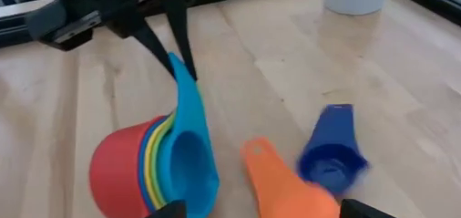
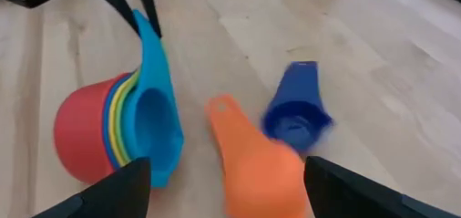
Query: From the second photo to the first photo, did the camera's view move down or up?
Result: up
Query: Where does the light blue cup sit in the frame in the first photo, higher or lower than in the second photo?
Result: lower
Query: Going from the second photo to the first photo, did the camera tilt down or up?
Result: up
